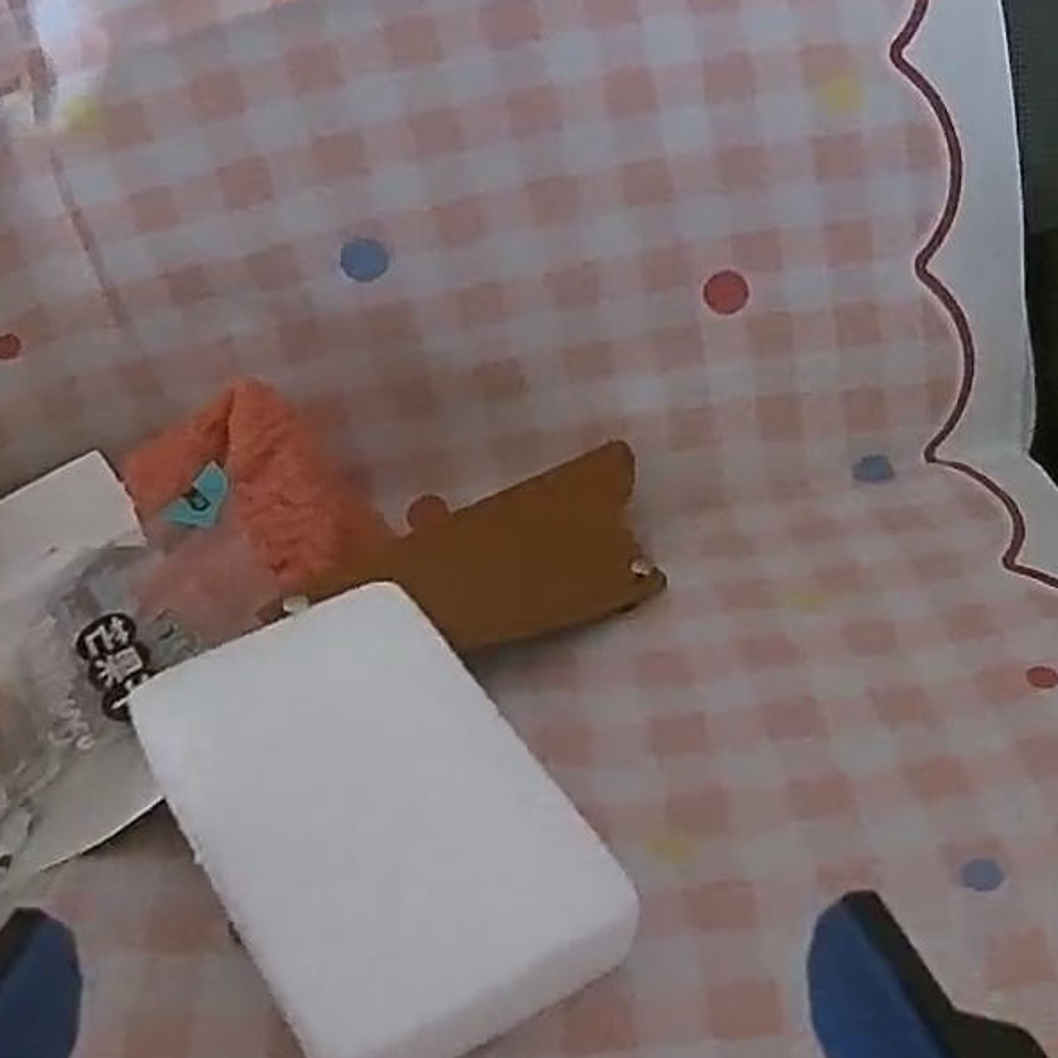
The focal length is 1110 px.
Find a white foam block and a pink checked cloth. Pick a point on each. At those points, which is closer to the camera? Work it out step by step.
White foam block: pixel (390, 831), depth ≈ 21.8 cm
Pink checked cloth: pixel (443, 149), depth ≈ 31.5 cm
Depths: 21.8 < 31.5
Answer: white foam block
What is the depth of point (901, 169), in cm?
30.8
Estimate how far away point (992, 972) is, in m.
0.205
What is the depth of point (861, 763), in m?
0.261
